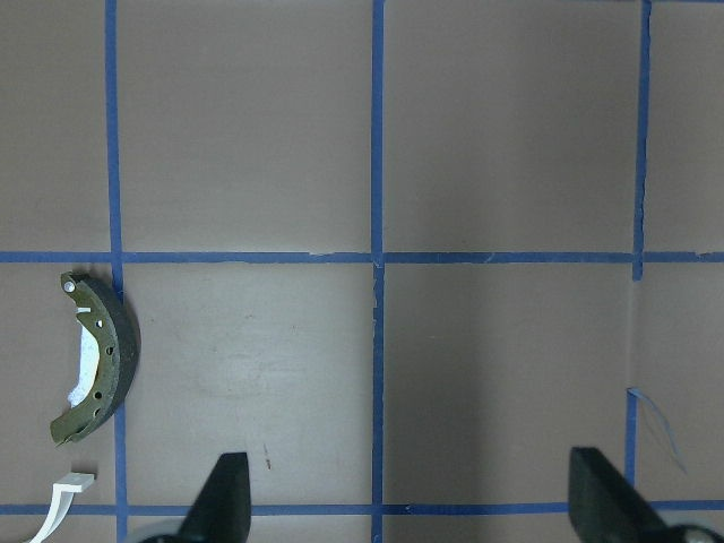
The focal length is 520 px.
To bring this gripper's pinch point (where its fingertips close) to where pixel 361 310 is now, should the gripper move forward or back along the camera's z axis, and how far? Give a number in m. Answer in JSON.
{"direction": "forward", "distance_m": 0.328}

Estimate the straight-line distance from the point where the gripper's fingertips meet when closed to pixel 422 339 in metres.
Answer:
0.333

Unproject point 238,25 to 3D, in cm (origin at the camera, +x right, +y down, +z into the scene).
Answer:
(-11.4, -22.4, 47.2)

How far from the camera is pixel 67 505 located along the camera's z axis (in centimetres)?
48.6

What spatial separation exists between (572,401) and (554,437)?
39 mm

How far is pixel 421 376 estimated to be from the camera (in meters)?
0.493

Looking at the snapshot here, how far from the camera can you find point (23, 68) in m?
0.472

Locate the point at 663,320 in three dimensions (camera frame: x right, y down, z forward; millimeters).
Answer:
(281, 44, 493)

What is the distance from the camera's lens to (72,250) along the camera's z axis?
482 mm

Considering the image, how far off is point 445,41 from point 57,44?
0.350 meters

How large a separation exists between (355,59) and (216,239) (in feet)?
0.680

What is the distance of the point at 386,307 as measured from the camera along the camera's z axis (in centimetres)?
48.9

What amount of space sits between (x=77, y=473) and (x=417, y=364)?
1.105ft

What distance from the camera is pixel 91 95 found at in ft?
1.555

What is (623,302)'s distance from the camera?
49.2cm

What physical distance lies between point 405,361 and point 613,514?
37.5 cm

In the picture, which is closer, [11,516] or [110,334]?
[110,334]

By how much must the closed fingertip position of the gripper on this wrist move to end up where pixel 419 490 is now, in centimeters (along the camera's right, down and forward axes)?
(3.9, 14.9, 33.9)

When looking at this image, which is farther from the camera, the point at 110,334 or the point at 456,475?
the point at 456,475

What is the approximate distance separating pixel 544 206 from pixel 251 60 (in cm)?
29.9

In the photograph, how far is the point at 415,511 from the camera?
1.640 ft

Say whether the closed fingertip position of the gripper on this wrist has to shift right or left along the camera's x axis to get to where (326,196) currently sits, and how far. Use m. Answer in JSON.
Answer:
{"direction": "left", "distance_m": 0.048}

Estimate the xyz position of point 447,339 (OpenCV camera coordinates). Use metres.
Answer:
(0.077, 0.062, 0.491)

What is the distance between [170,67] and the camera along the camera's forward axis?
18.64 inches

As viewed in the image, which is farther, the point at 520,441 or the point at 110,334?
the point at 520,441
